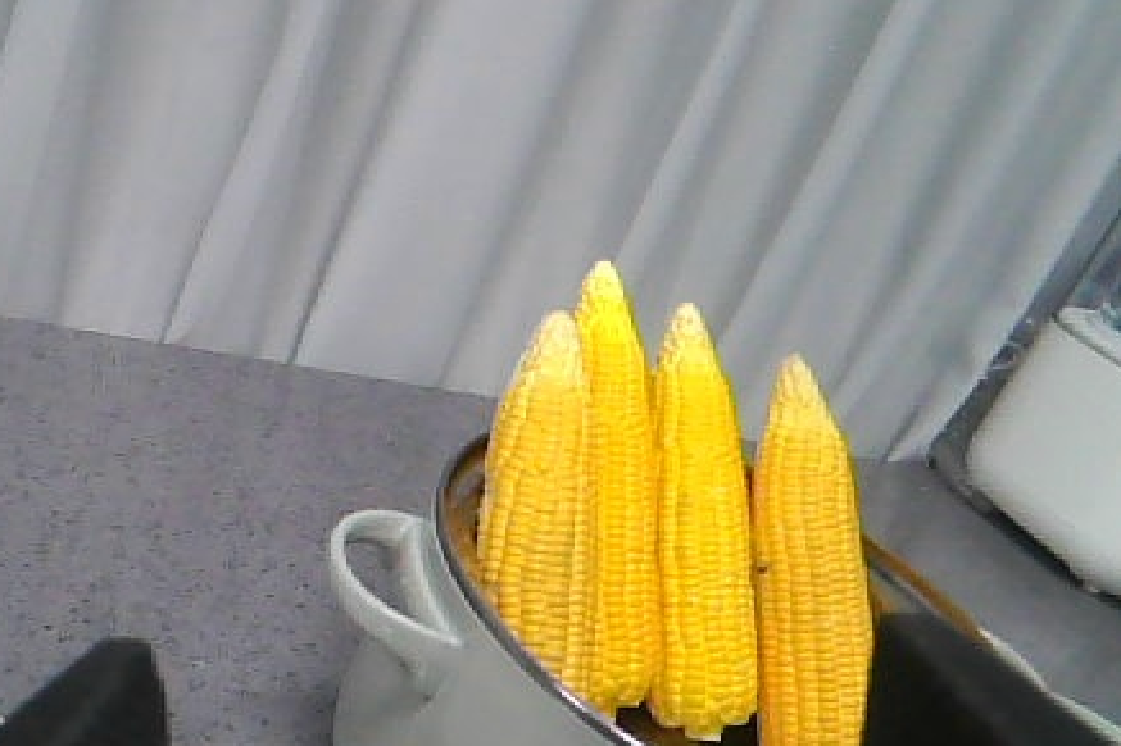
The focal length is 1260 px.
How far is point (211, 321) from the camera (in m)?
0.782
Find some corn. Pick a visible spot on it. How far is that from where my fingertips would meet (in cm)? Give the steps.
Where the fingertips would meet: pixel (514, 710), depth ≈ 12.0 cm
Corn: pixel (806, 511), depth ≈ 51.4 cm
Ahead = object depth - fingertip depth = 51.4 - 12.0 = 39.4 cm
Right of the fingertips ≈ 12.0 cm
Down from the fingertips ≈ 1.7 cm
Distance = sqrt(ahead^2 + right^2 + down^2) = sqrt(39.4^2 + 12.0^2 + 1.7^2) = 41.2 cm
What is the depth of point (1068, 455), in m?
0.964
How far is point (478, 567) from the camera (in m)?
0.441
